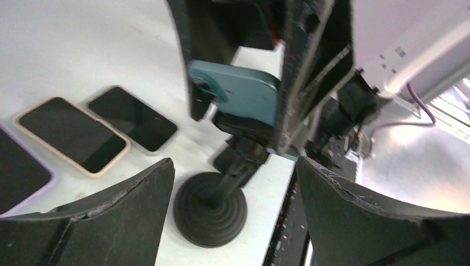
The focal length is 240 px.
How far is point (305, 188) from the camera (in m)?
0.13
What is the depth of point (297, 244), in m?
0.37
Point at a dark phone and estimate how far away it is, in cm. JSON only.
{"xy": [119, 108], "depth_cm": 40.2}
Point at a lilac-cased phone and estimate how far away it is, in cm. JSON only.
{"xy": [31, 152], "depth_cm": 31.9}
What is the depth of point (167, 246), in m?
0.32
